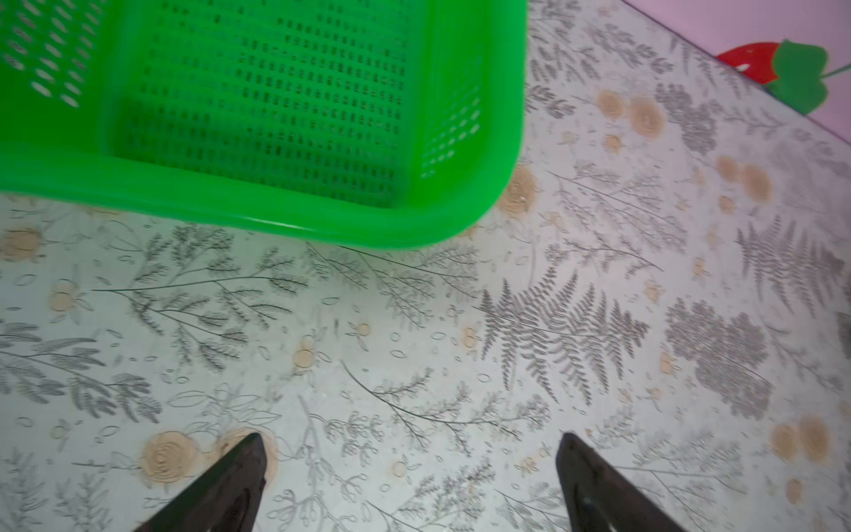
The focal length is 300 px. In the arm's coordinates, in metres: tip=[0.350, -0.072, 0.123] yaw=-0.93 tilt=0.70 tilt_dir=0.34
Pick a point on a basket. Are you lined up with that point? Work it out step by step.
Basket: at (322, 225)
Where the gripper would land if lowered vertically: (376, 387)
Offset right in the picture ≈ -0.034 m
Offset up in the picture ≈ 0.072 m
Picture right, in the arm's axes = (cos(yaw), sin(yaw)) = (cos(-0.93), sin(-0.93)) = (0.598, -0.802)
Picture up, in the arm's axes = (-sin(yaw), cos(yaw)) = (0.802, 0.598)
Move = offset right × picture right + offset up × picture up = -0.034 × (0.598, -0.802) + 0.072 × (0.802, 0.598) = (0.037, 0.070) m
Goal = tip + move = (0.350, -0.072) + (0.037, 0.070) = (0.387, -0.002) m
Length of the move = √(0.037² + 0.070²) = 0.079 m
Lined up (within 0.02 m)? 0.079 ≥ 0.02, so no
